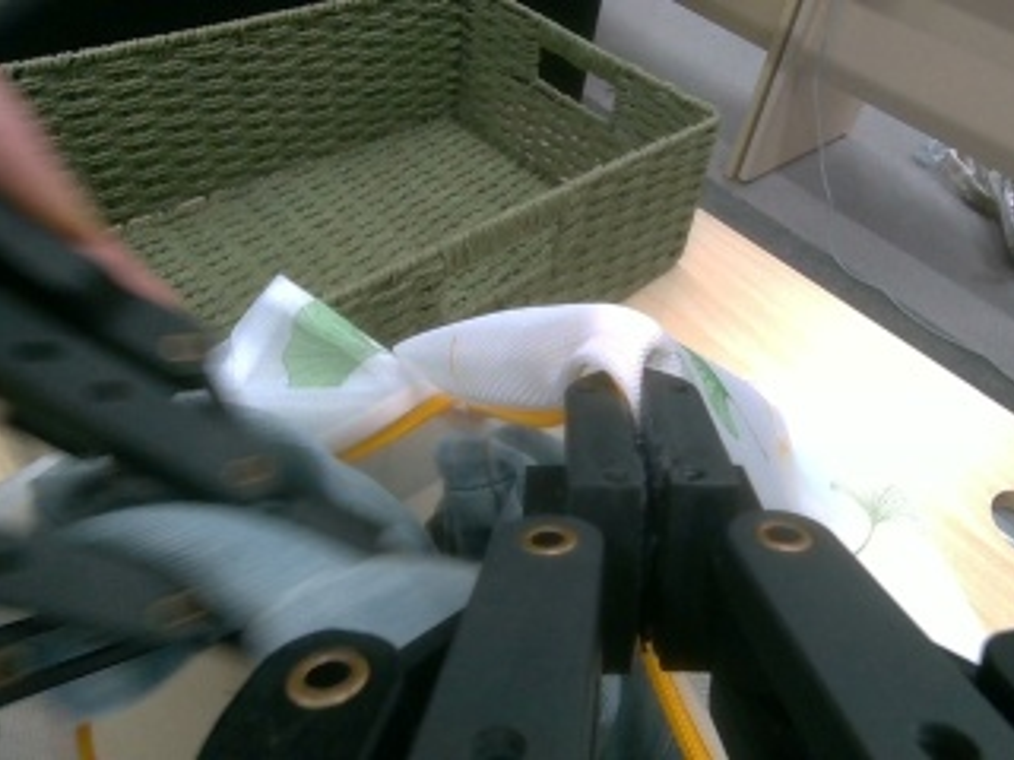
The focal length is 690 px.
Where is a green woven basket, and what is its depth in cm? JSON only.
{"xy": [369, 175], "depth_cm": 53.8}
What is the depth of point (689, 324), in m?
0.482
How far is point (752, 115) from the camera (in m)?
1.711
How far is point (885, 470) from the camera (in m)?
0.420
